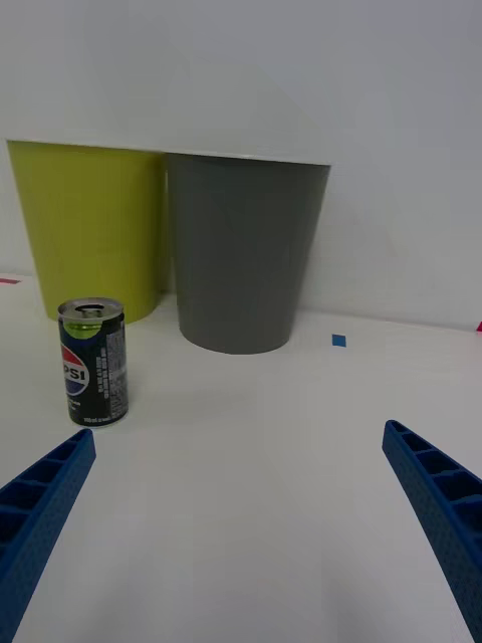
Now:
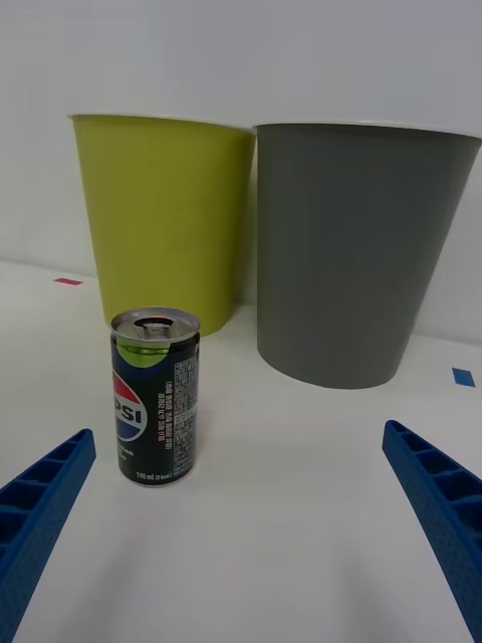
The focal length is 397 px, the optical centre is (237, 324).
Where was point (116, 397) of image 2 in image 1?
[65, 363]
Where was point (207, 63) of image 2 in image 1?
[124, 87]
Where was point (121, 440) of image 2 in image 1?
[70, 395]
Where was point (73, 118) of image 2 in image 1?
[8, 141]
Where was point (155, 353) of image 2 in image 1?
[91, 328]
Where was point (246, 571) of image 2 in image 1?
[164, 469]
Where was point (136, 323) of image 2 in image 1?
[76, 308]
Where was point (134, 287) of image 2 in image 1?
[71, 283]
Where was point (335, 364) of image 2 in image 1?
[238, 335]
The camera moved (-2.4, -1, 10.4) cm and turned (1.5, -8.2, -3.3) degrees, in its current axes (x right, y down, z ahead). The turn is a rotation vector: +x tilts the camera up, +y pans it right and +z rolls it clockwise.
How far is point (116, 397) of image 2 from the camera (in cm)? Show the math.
Match in image 1: (65, 363)
Lens distortion: small
Without the rotation = (65, 363) rotated by (-1.5, 8.2, 3.3) degrees = (126, 363)
Disparity in y = 363 − 397 = -34 px
Pixels from centre = 363 − 324 = 39 px
Depth = (focal length × move down − pixels from centre × move ahead) / disparity = (397 × (-1) − 39 × 10.4) / (-34) = (-397 − 405.6) / (-34) = -802.6 / (-34) = 23.6 cm
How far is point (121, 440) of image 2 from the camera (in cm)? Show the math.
Match in image 1: (70, 395)
Lens distortion: small
Without the rotation = (70, 395) rotated by (-1.5, 8.2, 3.3) degrees = (129, 394)
Disparity in y = 394 − 440 = -46 px
Pixels from centre = 394 − 324 = 70 px
Depth = (focal length × move down − pixels from centre × move ahead) / disparity = (397 × (-1) − 70 × 10.4) / (-46) = (-397 − 728) / (-46) = -1125 / (-46) = 24.5 cm
